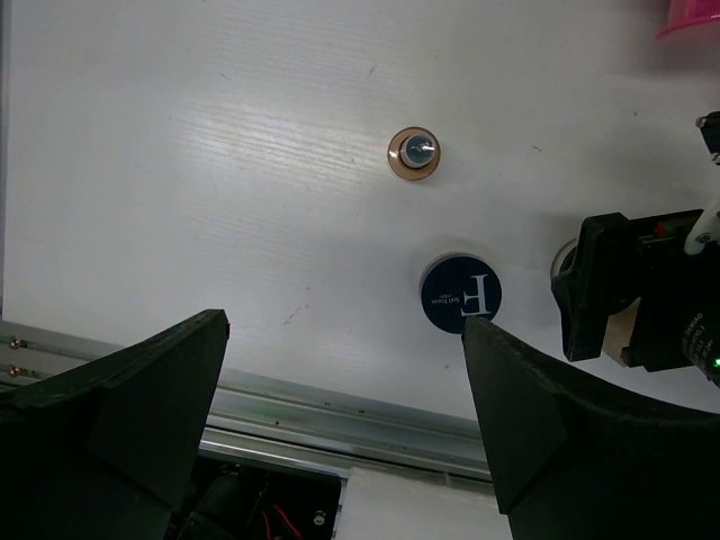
What depth would a depth sensor at the camera report for the spot at pixel <351, 104>? Round it.
Looks like 35 centimetres.
What's the distance from my viewpoint to the spot at pixel <100, 277>? Round it.
39 centimetres from the camera.
Distance from camera: which is greater, the spot at pixel <293, 113> or the spot at pixel <389, 494>?
The spot at pixel <389, 494>, I'd say.
What's the length of the vector from the spot at pixel <646, 353> to the spot at pixel <389, 494>? Round it.
Looks like 26 centimetres.
Compare the depth of the spot at pixel <116, 132> and the spot at pixel <646, 353>; which is closer to the camera?
The spot at pixel <646, 353> is the nearer one.
Depth reading at the spot at pixel <475, 206>? Round it.
The spot at pixel <475, 206> sits about 36 centimetres away.
